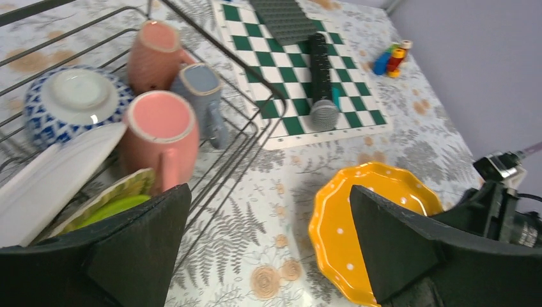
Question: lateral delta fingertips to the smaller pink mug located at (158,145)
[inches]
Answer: For the smaller pink mug located at (158,145): 4 in to the left.

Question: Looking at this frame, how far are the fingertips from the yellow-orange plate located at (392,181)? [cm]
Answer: About 32 cm straight-line.

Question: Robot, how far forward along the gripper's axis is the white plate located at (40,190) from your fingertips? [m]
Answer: Roughly 0.01 m ahead of the tips.

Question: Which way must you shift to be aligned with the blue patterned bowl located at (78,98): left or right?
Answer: Going by the photo, left.

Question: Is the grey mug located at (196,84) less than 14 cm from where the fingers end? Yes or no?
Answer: No

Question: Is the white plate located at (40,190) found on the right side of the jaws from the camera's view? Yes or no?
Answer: No

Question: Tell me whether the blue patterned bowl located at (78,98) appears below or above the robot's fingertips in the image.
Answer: In the image, the blue patterned bowl located at (78,98) is above the robot's fingertips.

